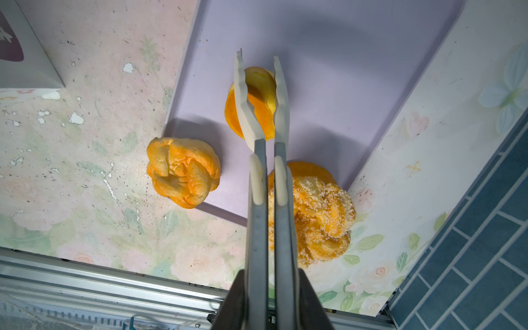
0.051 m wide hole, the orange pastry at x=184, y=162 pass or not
no

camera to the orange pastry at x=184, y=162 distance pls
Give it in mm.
227

